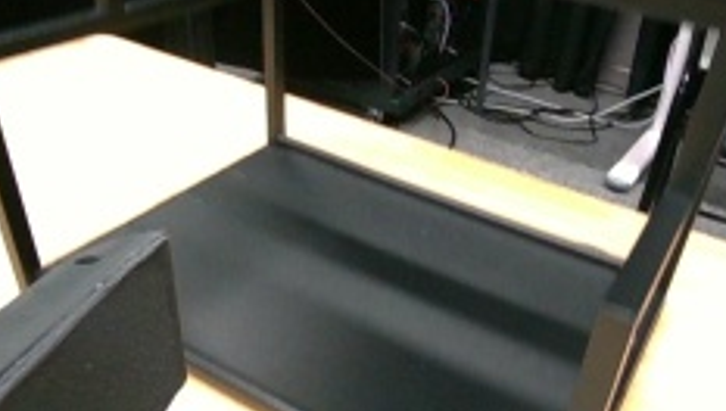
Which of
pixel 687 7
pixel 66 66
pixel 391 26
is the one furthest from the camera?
pixel 391 26

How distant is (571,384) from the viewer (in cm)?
28.3

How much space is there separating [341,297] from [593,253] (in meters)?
0.14

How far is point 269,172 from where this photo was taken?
1.348 ft

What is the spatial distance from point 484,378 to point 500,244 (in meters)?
0.10

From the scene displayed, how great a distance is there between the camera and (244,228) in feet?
1.19

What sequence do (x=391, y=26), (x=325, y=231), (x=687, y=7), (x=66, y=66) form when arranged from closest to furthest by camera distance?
(x=687, y=7) → (x=325, y=231) → (x=66, y=66) → (x=391, y=26)

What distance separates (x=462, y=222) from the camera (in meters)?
0.38

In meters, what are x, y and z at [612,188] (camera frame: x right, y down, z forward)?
(0.635, -0.043, 1.664)

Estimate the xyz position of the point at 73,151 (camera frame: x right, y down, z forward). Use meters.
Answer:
(-0.176, -0.033, 0.436)

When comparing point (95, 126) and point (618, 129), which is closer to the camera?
point (95, 126)

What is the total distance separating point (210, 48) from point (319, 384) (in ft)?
4.93

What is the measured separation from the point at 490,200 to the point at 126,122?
0.813 ft

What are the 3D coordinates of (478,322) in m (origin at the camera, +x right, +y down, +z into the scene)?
(0.055, 0.055, 0.313)

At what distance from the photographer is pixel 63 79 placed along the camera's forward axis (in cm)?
52.1

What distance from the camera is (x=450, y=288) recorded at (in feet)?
1.09

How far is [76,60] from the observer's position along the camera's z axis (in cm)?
55.1

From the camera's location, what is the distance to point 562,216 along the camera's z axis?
0.41 meters

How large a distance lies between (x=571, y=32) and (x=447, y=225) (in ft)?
6.27

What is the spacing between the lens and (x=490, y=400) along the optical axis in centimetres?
27.5

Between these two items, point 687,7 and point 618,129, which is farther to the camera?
point 618,129

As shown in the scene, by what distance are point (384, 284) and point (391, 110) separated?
4.752 feet

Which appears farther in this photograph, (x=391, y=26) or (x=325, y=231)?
(x=391, y=26)
